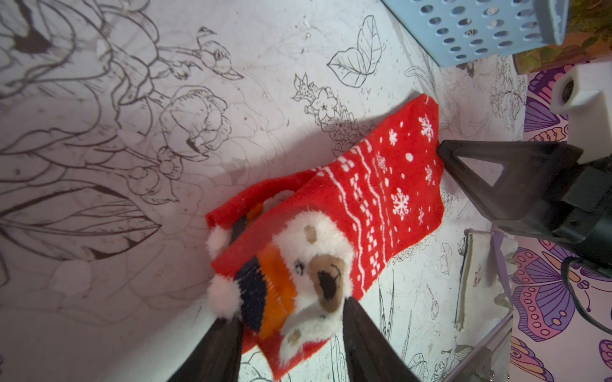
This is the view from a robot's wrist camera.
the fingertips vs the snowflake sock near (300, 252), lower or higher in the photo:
Lower.
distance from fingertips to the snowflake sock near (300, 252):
2.7 centimetres.
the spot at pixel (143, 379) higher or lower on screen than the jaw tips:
Lower.
